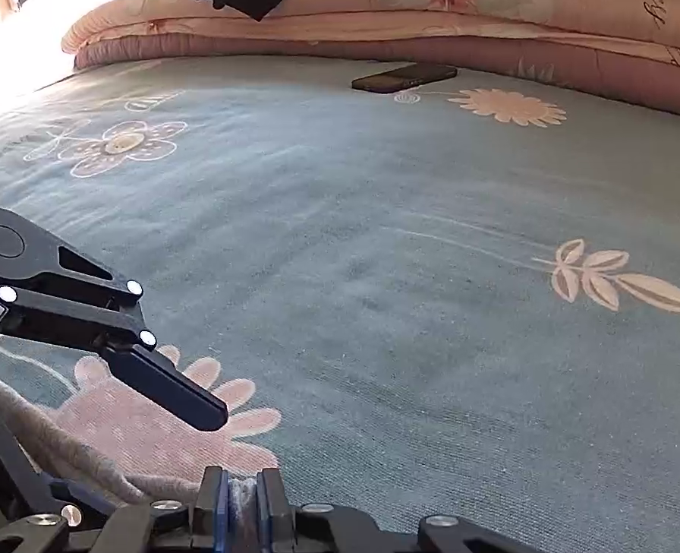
* **Euclidean the surface at [165, 317]–the surface at [250, 131]:** 33.2 cm.
* **the dark phone distance from viewpoint:** 77.2 cm.
